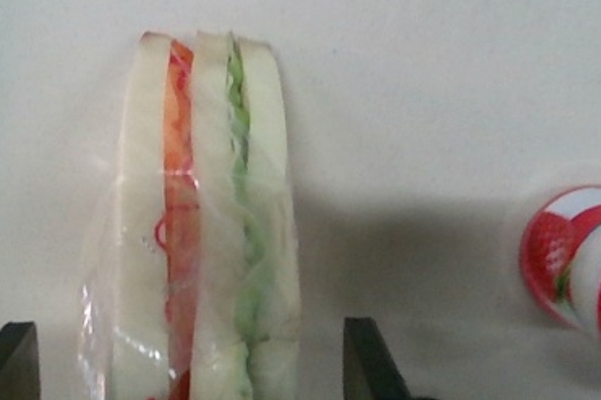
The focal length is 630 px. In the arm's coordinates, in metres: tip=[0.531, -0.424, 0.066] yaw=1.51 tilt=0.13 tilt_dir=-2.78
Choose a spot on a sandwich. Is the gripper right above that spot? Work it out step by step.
Sandwich: pixel (196, 277)
Where the gripper would land: (185, 309)
Offset right in the picture ~ 0.005 m
Offset up in the picture ~ 0.013 m
Picture right, in the arm's axes = (cos(yaw), sin(yaw)) = (cos(1.51), sin(1.51)) = (0.061, 0.998)
Picture up, in the arm's axes = (-sin(yaw), cos(yaw)) = (-0.998, 0.061)
Move = offset right * picture right + offset up * picture up = 0.005 * (0.061, 0.998) + 0.013 * (-0.998, 0.061) = (-0.013, 0.006) m
Target = tip + move = (0.531, -0.424) + (-0.013, 0.006) = (0.518, -0.418) m
Length of the move = sqrt((-0.013)**2 + 0.006**2) = 0.014 m
Lined up (within 0.02 m)? 0.014 < 0.02, so yes
